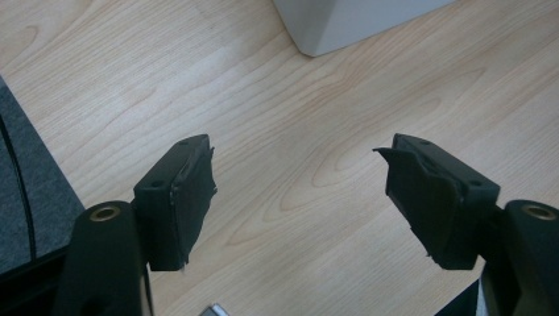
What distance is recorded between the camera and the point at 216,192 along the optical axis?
0.214 m

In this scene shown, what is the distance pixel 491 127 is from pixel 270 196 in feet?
0.618

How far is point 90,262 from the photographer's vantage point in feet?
0.188

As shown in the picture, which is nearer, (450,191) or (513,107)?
(450,191)

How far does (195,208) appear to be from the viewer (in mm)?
89

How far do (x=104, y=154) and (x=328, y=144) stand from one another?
0.557ft

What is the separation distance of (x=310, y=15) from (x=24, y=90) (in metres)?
0.219

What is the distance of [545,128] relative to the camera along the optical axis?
0.768 ft

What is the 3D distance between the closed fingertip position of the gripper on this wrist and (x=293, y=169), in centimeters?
10.8

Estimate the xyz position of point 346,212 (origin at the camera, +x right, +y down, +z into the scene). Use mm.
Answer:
(50, 41, 218)

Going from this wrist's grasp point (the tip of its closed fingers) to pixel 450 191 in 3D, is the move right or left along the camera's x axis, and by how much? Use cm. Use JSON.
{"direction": "right", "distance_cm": 3.5}

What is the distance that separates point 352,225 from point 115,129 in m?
0.194

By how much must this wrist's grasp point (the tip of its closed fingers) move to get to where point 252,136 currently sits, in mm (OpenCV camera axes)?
(-31, -19, 109)

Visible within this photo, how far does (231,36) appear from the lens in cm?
23.0

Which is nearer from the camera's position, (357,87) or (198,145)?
(198,145)

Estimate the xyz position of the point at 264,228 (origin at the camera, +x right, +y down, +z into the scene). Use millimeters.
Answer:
(-11, 52, 213)

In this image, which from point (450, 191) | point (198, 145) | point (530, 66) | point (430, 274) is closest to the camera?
point (450, 191)

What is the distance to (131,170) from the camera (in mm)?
213

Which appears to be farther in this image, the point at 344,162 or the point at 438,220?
the point at 344,162

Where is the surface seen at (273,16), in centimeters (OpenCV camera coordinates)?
(-0.5, -11.7, 23.4)

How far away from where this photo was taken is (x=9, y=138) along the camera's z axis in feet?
2.843

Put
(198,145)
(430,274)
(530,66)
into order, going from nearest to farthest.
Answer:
(198,145), (430,274), (530,66)

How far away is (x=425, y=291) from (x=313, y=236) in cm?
9.4

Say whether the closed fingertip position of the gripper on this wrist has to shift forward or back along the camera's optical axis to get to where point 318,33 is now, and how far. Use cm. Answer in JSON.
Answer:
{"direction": "forward", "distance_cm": 8.0}

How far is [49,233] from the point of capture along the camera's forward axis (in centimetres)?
83.6

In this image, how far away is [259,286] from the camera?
0.208 meters
